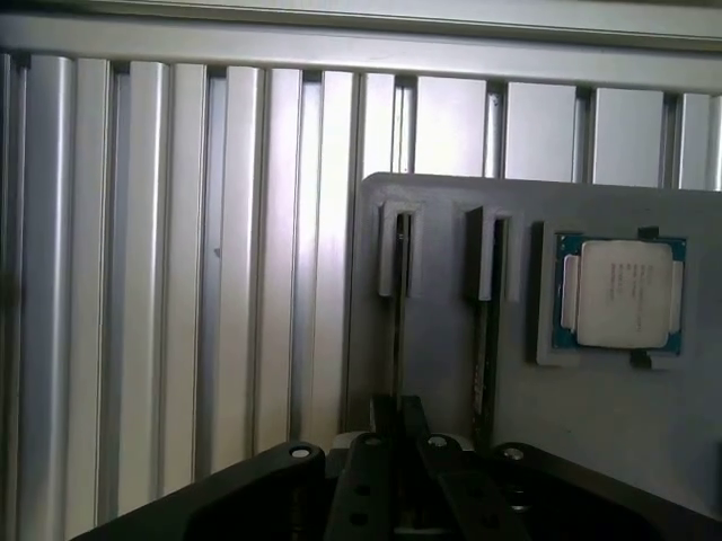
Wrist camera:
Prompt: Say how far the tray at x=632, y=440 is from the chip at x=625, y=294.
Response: 6.5cm

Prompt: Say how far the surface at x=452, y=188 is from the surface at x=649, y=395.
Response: 12.1cm

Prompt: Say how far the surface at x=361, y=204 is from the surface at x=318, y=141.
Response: 3.5cm

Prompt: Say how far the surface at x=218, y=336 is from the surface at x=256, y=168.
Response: 7.4cm

